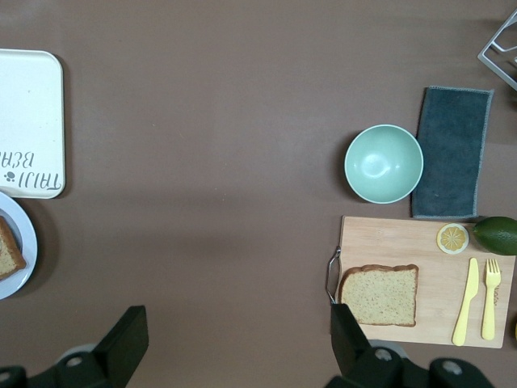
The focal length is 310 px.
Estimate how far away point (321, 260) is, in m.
0.595
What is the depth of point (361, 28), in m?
0.550
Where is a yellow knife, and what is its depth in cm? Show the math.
Location: (472, 279)
Edge pixels: (458, 345), (477, 260)
Apparent span = sqrt((477 - 458)^2 + (345 - 260)^2) = 87 px
True span ≈ 17.1 cm
Distance from the camera = focal length * true span / apparent span = 310 * 17.1 / 87 = 60.9 cm
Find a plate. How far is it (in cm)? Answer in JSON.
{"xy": [17, 218], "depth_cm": 56.6}
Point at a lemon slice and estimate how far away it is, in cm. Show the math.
Location: (453, 236)
Edge pixels: (436, 238), (468, 238)
Apparent span = 468 - 436 = 32 px
True span ≈ 6.0 cm
Distance from the camera = focal length * true span / apparent span = 310 * 6.0 / 32 = 58.1 cm
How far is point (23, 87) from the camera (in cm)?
56.5
